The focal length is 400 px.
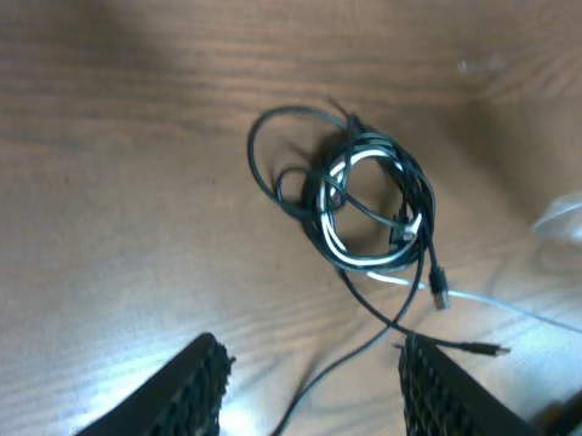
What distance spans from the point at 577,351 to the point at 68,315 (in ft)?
1.855

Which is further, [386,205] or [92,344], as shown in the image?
[386,205]

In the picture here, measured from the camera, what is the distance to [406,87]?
38.9 centimetres

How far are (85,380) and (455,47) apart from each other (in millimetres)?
460

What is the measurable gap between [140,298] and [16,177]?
0.350 ft

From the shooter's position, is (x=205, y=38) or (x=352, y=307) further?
(x=352, y=307)

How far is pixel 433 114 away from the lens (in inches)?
15.81

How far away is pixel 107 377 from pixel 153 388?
0.230m

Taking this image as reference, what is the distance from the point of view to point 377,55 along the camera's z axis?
37.6 cm

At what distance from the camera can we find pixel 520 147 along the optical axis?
45.9cm

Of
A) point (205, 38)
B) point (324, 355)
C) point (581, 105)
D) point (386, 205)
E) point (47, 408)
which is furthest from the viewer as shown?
point (581, 105)

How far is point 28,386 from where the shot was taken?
24.6cm

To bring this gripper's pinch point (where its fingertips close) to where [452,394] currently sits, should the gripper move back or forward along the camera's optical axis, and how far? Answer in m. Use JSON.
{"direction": "back", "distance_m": 0.028}

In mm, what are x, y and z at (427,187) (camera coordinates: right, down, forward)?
(124, -28, 350)

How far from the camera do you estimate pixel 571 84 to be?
1.691 feet

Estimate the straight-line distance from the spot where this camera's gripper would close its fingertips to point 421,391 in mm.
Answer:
26

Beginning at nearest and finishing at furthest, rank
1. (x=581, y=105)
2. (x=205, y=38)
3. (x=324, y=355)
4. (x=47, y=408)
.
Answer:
(x=47, y=408), (x=205, y=38), (x=324, y=355), (x=581, y=105)

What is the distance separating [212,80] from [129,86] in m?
0.060

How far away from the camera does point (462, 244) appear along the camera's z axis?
40.6cm

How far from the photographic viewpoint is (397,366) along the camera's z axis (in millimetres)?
360

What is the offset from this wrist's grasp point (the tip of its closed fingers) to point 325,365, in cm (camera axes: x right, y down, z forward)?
(2.5, 9.0, 23.5)

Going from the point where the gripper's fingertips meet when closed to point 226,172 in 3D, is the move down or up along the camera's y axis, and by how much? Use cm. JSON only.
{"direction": "up", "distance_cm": 6.9}

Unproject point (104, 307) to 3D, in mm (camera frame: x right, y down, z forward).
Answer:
(-122, 59, 266)

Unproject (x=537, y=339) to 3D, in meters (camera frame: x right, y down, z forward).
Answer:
(0.292, 0.144, 0.446)

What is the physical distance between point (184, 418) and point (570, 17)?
0.694 m

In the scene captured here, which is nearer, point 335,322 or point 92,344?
point 92,344

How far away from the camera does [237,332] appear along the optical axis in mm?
301
